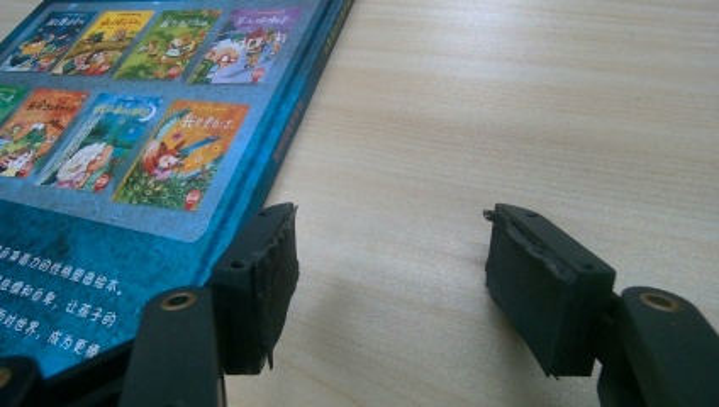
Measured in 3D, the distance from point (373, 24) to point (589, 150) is 12.9cm.
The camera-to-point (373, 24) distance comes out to 20.5cm.
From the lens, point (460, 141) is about 15.8cm away.
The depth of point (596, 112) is 15.4cm.
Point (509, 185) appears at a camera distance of 14.5cm.
